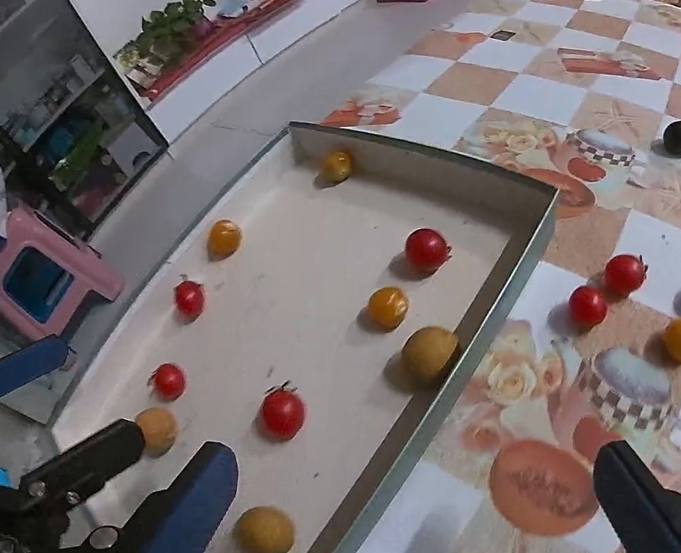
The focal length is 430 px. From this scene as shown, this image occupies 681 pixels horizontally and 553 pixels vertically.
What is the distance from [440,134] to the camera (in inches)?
11.99

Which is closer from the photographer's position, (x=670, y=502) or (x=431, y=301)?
(x=670, y=502)

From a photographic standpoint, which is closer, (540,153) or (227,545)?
(227,545)

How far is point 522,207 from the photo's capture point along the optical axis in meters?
0.223

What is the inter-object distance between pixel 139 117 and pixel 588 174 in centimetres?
169.9

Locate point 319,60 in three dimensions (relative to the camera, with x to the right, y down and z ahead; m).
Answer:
(-0.124, -0.951, 1.708)

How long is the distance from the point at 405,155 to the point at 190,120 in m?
1.675

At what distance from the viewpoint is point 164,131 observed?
5.233 ft

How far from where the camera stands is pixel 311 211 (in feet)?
0.967

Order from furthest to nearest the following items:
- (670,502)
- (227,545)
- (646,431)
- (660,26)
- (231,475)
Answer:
(660,26) > (227,545) > (646,431) > (231,475) > (670,502)

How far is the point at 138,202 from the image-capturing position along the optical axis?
1.554 metres

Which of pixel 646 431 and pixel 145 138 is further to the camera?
pixel 145 138

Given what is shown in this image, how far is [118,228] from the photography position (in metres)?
1.507

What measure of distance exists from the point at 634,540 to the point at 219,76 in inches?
76.74

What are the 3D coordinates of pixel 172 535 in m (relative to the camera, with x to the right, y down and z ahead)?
(-0.039, 0.053, 0.074)

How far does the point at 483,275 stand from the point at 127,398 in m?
0.242

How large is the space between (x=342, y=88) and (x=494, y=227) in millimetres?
1430

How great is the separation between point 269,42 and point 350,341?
192.4 centimetres

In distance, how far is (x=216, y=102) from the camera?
170.9cm

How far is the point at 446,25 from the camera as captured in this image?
1.385ft

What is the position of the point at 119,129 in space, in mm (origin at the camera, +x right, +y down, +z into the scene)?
(-898, -600, 1470)

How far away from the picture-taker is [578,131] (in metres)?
0.263

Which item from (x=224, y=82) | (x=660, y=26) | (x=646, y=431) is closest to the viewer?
(x=646, y=431)
